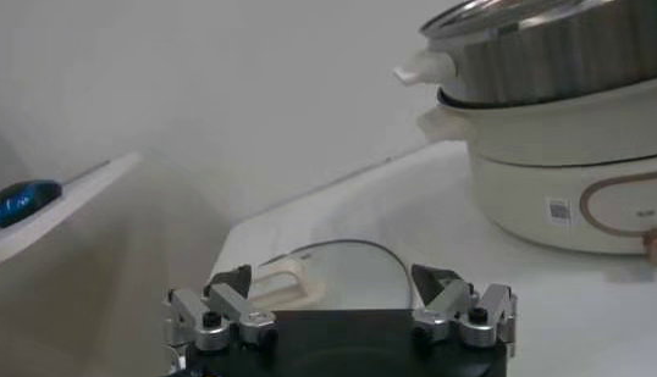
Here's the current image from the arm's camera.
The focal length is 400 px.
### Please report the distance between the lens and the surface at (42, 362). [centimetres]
89 centimeters.

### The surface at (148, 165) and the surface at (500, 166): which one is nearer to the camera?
The surface at (500, 166).

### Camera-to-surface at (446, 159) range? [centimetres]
64 centimeters.

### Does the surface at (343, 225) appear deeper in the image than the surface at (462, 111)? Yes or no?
Yes.

